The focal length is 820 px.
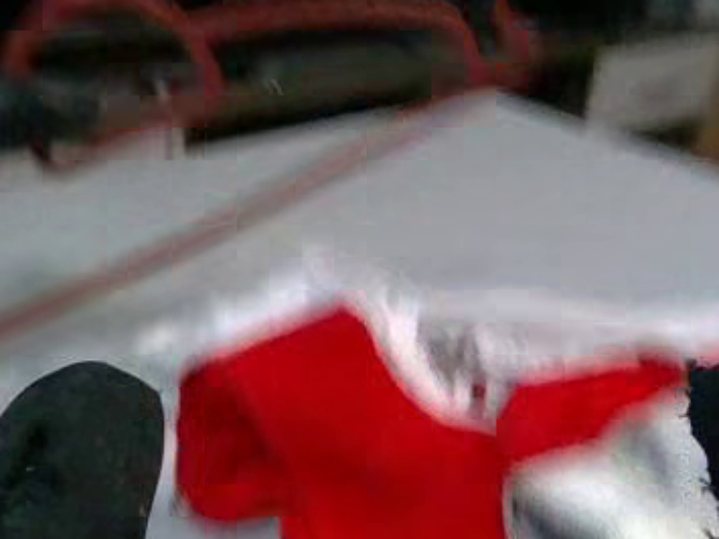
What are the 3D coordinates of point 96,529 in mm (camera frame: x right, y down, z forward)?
(-26, 25, 78)

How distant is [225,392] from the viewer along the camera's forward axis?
0.340 m

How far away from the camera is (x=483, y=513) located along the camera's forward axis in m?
0.321

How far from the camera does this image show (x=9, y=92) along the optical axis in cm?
36.2

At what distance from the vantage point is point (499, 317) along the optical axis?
49.7cm

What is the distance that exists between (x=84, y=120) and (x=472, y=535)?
252 mm

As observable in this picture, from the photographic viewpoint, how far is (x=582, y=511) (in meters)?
0.257

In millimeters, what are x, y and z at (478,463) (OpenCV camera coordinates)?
(52, 85, 352)

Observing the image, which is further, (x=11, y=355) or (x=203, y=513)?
(x=11, y=355)

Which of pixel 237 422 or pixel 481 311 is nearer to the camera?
pixel 237 422

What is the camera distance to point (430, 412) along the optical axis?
0.381m

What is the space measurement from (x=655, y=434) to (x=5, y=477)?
25.2 cm

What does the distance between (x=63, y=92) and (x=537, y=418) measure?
0.871ft

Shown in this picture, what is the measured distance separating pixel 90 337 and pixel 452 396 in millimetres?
230

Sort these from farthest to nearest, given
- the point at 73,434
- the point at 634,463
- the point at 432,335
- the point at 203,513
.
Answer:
the point at 432,335, the point at 203,513, the point at 634,463, the point at 73,434

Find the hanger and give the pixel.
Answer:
(227,19)

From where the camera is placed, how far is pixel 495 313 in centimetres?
50.0

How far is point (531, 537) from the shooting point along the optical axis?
266 millimetres
